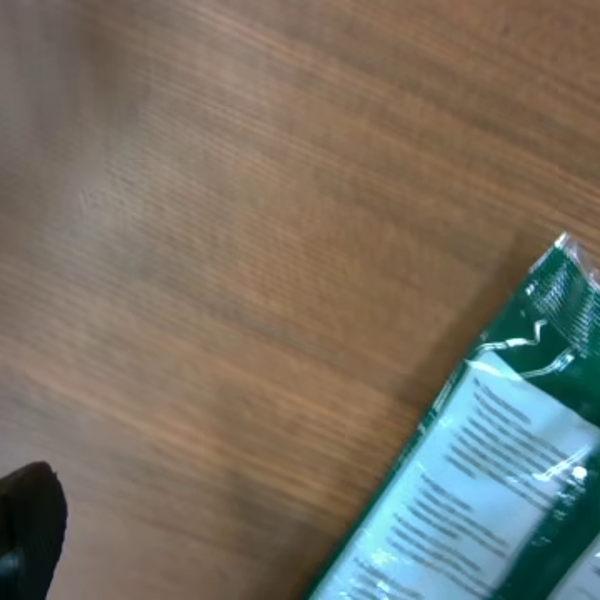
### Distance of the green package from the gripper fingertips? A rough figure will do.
12cm

